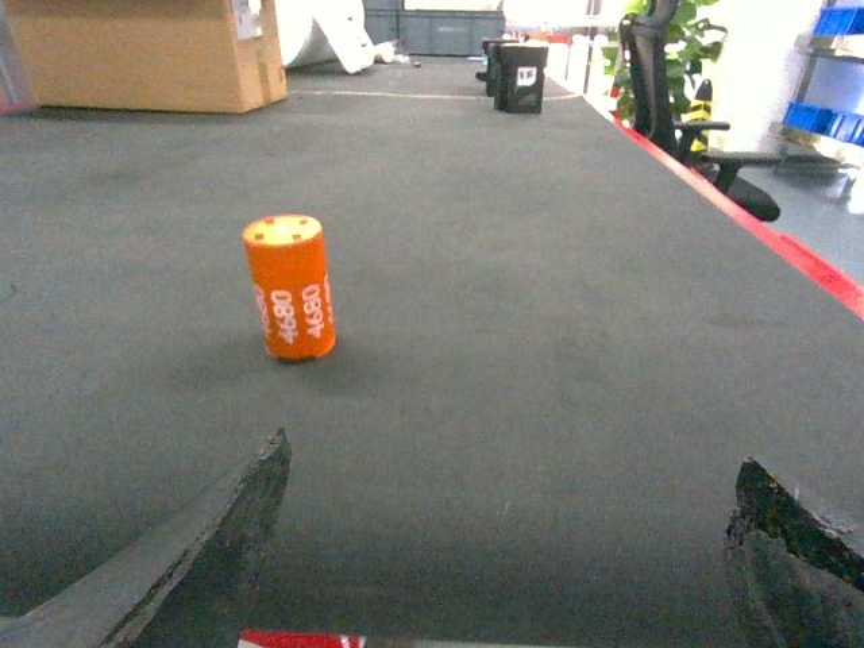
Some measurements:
Q: Moving your eyes upward from the bottom of the picture, which do you hit first: the office chair at (652, 81) or the orange cap at (290, 286)?
A: The orange cap.
Q: If a divider were set up midway between the office chair at (652, 81) and the orange cap at (290, 286), which compartment would the orange cap at (290, 286) end up in, from the camera's view: right or left?
A: Left.
Q: If the orange cap at (290, 286) is towed to the right on screen, is it being pulled toward the office chair at (652, 81)?
A: Yes.
Q: If they were exactly equal in size, which would fill more of the frame: the office chair at (652, 81) or the orange cap at (290, 286)?
A: The orange cap.
